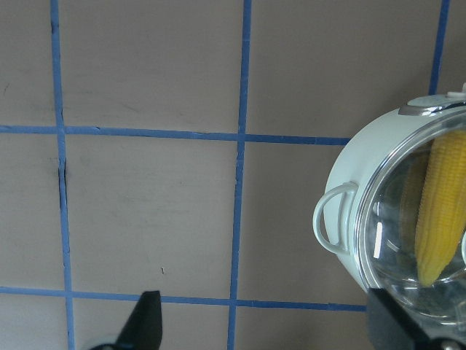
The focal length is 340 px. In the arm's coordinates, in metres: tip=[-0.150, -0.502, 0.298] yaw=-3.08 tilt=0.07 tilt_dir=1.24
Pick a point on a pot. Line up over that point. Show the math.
Pot: at (349, 183)
Where the gripper would land: (250, 180)
Gap right in the image ≈ 0.098 m
Gap up in the image ≈ 0.018 m
Image right, in the arm's axes = (cos(yaw), sin(yaw)) = (cos(-3.08), sin(-3.08)) = (-0.998, -0.062)
Image up, in the arm's axes = (-sin(yaw), cos(yaw)) = (0.062, -0.998)
Move = gap right × image right + gap up × image up = 0.098 × (-0.998, -0.062) + 0.018 × (0.062, -0.998) = (-0.097, -0.024) m
Target = tip + move = (-0.150, -0.502) + (-0.097, -0.024) = (-0.247, -0.526) m
Distance to move = √((-0.097)² + (-0.024)²) = 0.100 m
Lined up before moving (within 0.02 m)? 0.100 ≥ 0.02, so no
